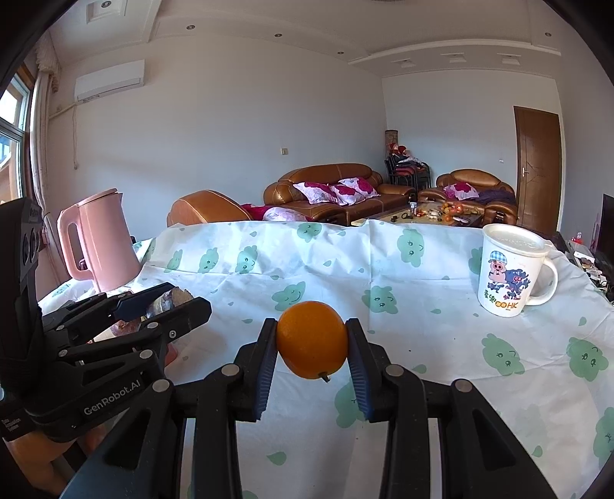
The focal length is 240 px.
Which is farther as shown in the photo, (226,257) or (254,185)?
(254,185)

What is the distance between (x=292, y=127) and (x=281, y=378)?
3232 mm

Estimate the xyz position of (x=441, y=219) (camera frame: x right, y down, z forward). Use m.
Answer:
(1.070, -0.365, 1.684)

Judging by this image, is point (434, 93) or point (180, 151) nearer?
point (180, 151)

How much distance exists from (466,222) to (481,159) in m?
2.48

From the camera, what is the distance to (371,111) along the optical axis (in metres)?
3.62

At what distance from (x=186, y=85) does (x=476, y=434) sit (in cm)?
298.1

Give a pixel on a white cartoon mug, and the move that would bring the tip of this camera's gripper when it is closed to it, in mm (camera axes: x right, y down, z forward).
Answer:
(510, 269), offset (223, -31, 63)

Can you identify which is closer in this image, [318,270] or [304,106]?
[318,270]

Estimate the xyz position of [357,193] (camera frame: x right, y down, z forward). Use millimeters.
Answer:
(587, -886, 2814)

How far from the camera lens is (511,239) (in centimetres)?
22.2

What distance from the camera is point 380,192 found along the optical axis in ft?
10.75

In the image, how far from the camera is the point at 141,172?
178.2 cm

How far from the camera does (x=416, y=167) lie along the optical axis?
349.8 centimetres

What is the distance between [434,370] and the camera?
0.575 feet

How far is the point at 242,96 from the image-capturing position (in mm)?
2208

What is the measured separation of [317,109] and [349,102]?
31.22 inches

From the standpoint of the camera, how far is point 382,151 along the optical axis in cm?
404.1

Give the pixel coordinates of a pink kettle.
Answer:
(99,242)
